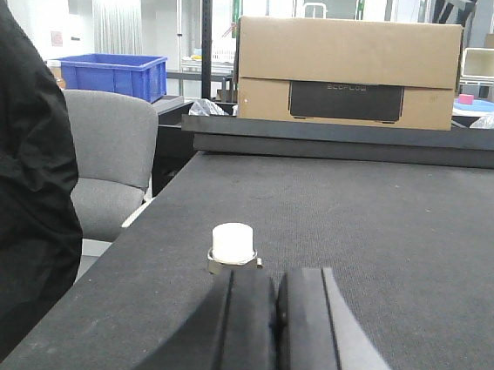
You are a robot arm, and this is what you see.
Would pulling the blue crate near (138,76) to the right bring it closer to the centre of the photo?
yes
To push the blue crate near (138,76) aside, should the gripper travel along the left or right part of the frame?
left
